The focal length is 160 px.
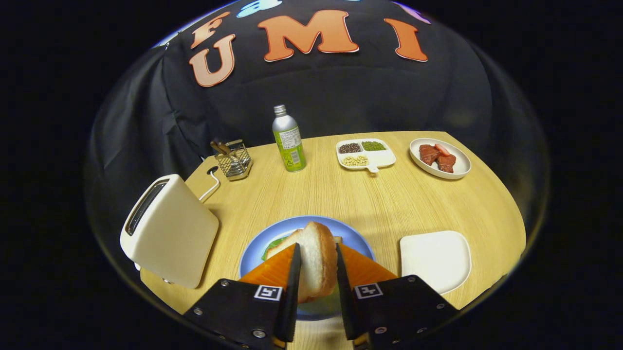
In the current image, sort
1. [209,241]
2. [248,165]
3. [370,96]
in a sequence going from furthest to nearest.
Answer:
[370,96] > [248,165] > [209,241]

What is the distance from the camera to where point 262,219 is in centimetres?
31.3

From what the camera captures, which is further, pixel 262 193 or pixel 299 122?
pixel 299 122

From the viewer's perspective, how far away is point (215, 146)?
0.314 metres

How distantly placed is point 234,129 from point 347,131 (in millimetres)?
555

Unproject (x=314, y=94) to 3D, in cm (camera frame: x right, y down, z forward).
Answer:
(-0.5, -39.2, 54.0)

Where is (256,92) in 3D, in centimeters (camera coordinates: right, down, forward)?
(-25.1, -43.3, 54.2)

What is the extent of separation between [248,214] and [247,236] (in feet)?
0.216

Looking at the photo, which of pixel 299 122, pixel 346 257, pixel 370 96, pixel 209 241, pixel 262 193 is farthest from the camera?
pixel 299 122

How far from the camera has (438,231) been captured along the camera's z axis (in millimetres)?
217

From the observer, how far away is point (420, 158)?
0.396m

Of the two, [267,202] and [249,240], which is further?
[267,202]

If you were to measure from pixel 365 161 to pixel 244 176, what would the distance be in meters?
0.353

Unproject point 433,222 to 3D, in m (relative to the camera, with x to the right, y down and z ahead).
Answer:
(0.229, 0.092, 0.237)

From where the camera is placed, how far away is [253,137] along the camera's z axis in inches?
28.46

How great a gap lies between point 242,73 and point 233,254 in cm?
73.5

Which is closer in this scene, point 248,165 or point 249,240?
point 249,240

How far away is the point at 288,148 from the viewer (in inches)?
15.30

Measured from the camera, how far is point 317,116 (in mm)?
610

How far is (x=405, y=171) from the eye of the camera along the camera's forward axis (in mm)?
373

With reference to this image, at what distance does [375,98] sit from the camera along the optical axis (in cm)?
52.0

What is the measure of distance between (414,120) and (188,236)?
857mm

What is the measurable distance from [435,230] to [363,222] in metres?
0.146
